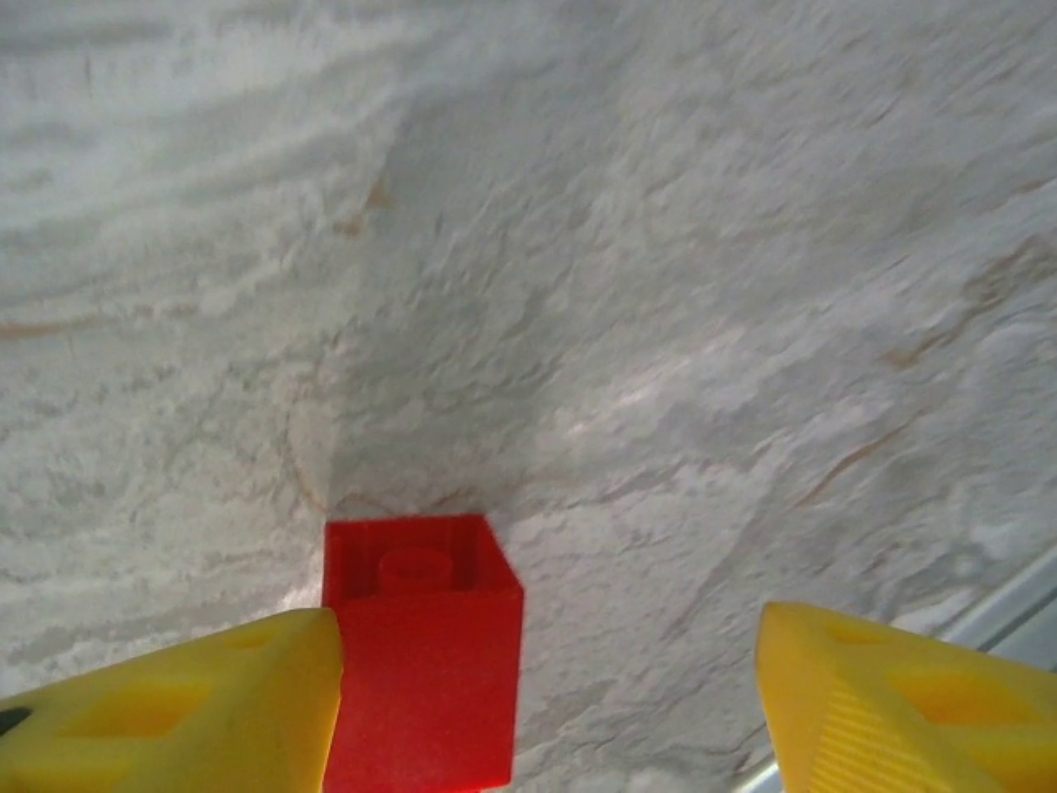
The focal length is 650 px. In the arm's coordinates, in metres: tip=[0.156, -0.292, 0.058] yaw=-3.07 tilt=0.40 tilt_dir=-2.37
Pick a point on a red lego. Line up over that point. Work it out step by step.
Red lego: at (423, 593)
Going straight down, the gripper lands at: (523, 603)
Offset right in the image: about -0.015 m
Offset up in the image: about 0.002 m
Image right, in the arm's axes = (cos(yaw), sin(yaw)) = (cos(-3.07), sin(-3.07)) = (-0.997, -0.072)
Image up, in the arm's axes = (-sin(yaw), cos(yaw)) = (0.072, -0.997)
Move = offset right * image right + offset up * image up = -0.015 * (-0.997, -0.072) + 0.002 * (0.072, -0.997) = (0.015, -0.001) m
New position = tip + move = (0.156, -0.292) + (0.015, -0.001) = (0.171, -0.293) m
Length of the move = sqrt(0.015^2 + (-0.001)^2) = 0.015 m
Lined up to begin with (within 0.02 m)? 0.015 < 0.02, so yes
